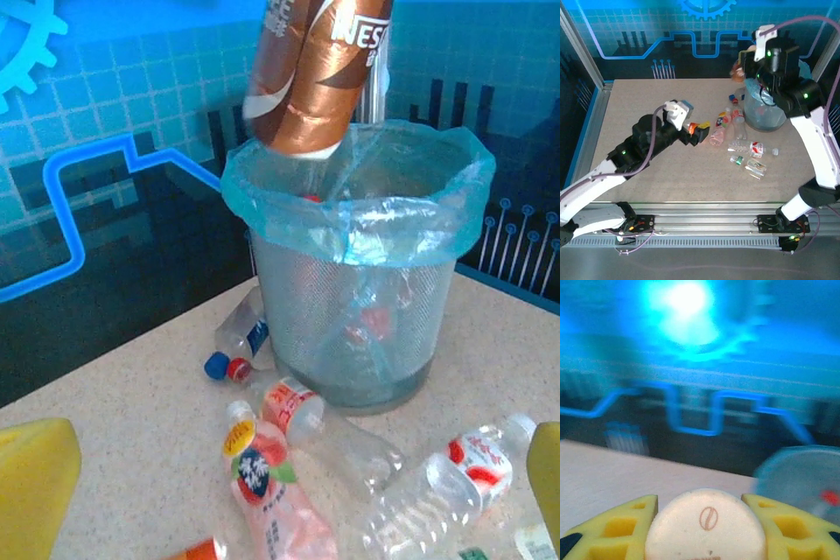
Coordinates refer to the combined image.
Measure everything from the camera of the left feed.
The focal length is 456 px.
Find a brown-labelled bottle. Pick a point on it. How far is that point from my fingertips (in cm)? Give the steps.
Where the fingertips would meet: at (300, 446), depth: about 9.3 cm
Brown-labelled bottle: at (318, 70), depth: about 22.0 cm
Ahead = object depth - fingertip depth = 22.0 - 9.3 = 12.7 cm
Right of the fingertips: about 1.0 cm
Down from the fingertips: about -13.6 cm
Straight-line distance = sqrt(ahead^2 + right^2 + down^2) = sqrt(12.7^2 + 1.0^2 + (-13.6)^2) = 18.6 cm
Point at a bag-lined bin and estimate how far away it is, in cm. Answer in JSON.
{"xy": [352, 316], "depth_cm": 45.6}
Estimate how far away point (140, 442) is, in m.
0.54
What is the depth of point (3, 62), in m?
0.46
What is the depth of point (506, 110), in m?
0.66
